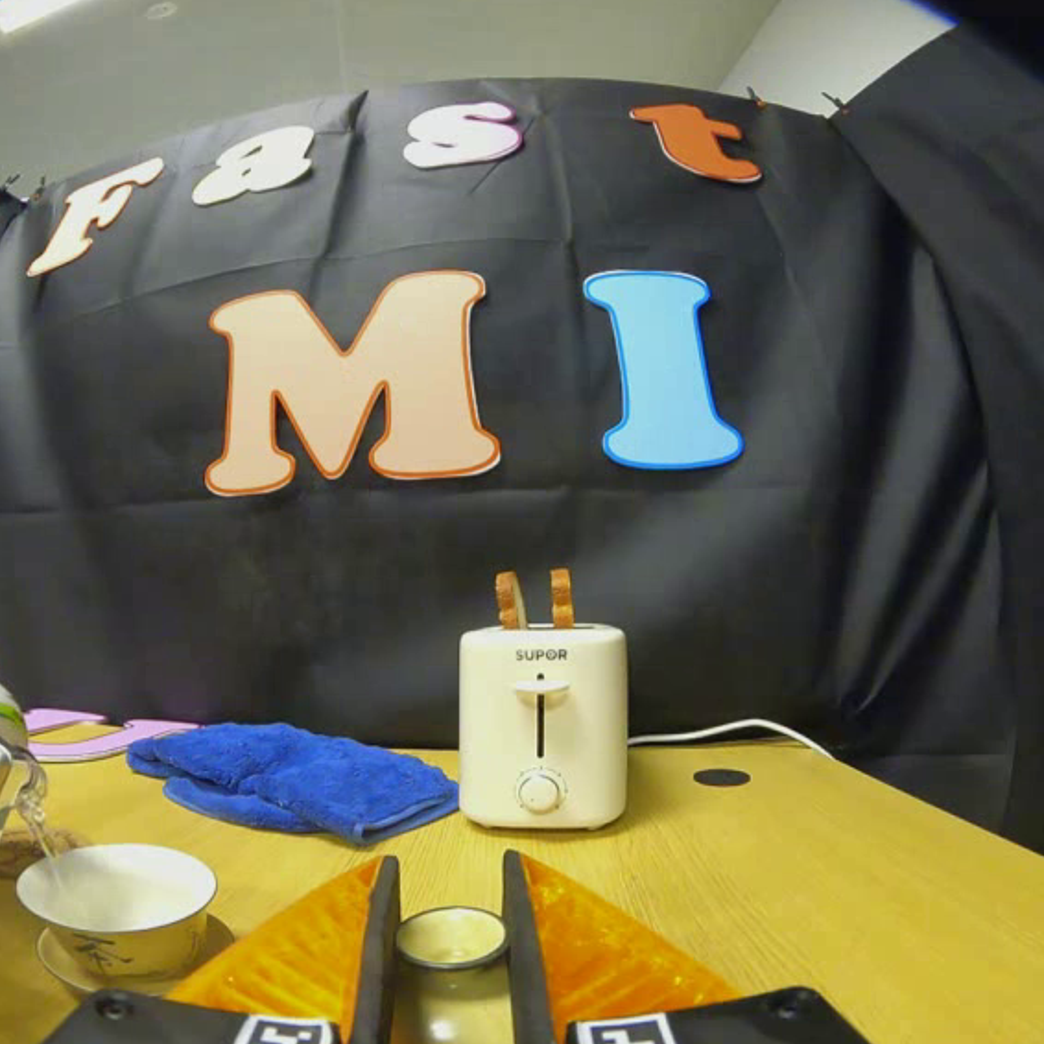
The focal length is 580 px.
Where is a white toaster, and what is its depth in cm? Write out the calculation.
Pixel: (543, 677)
Edge pixels: (460, 726), (626, 726)
Span in the image = 626 - 460 = 166 px
Real span ~ 12.4 cm
Depth = focal length * real span / span in the image = 580 * 12.4 / 166 = 43.3 cm
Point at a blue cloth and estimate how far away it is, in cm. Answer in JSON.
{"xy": [273, 779], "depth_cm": 47.0}
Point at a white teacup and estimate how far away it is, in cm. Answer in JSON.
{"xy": [117, 899], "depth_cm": 20.0}
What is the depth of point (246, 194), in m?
0.736
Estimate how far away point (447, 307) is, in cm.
67.1
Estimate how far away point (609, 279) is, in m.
0.647
